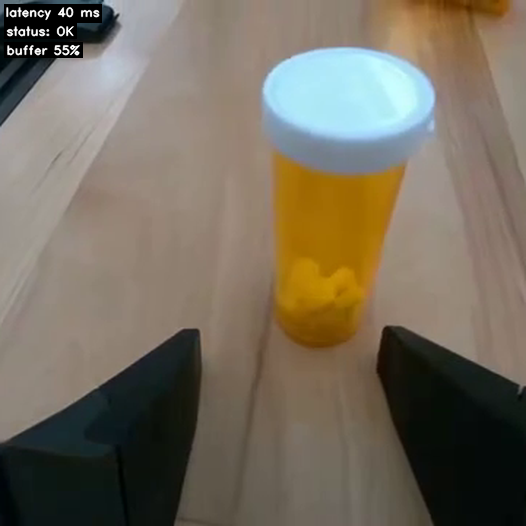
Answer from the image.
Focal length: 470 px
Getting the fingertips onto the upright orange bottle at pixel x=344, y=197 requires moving 0 centimeters to the right, 4 centimeters up and 3 centimeters back.
